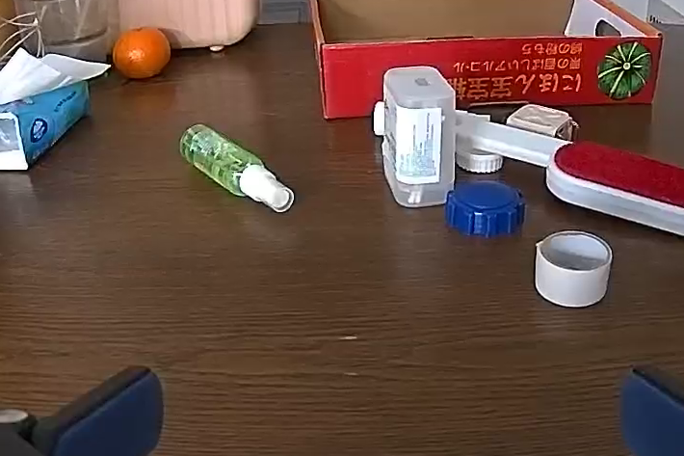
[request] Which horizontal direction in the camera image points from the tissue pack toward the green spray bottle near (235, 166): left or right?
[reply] Right
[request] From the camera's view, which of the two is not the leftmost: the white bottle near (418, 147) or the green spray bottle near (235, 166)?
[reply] The white bottle
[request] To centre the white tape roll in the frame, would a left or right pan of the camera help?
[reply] Right
